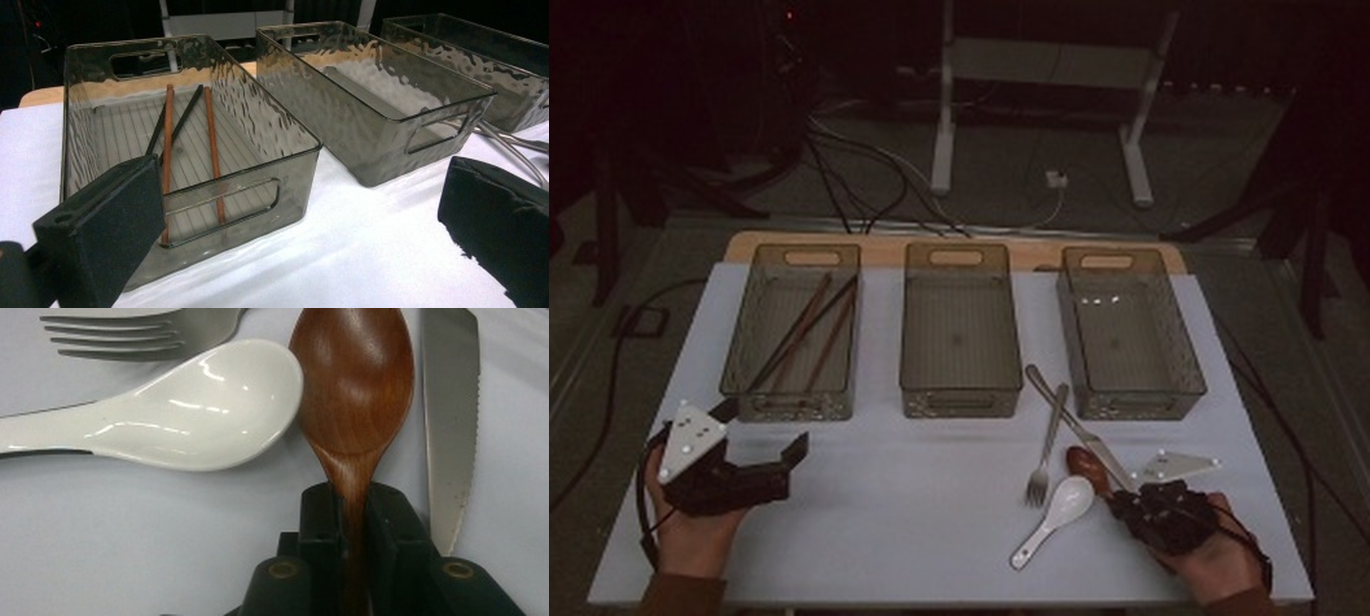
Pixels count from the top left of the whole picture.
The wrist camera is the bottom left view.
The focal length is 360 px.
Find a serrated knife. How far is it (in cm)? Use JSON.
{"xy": [449, 404], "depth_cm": 12.1}
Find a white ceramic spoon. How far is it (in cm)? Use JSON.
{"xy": [188, 410], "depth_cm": 11.4}
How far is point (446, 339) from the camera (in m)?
0.128
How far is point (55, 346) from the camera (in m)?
0.137
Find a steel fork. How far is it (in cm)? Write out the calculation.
Position in the image: (155, 326)
Endpoints: (58, 343), (238, 324)
Apparent span = √((238 − 58)² + (343 − 324)²) = 181 px
Actual span ≈ 7.0 cm
Distance from the camera = focal length × actual span / apparent span = 360 × 7.0 / 181 = 13.9 cm
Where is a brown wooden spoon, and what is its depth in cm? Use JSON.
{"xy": [353, 379], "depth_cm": 9.8}
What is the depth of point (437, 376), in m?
0.124
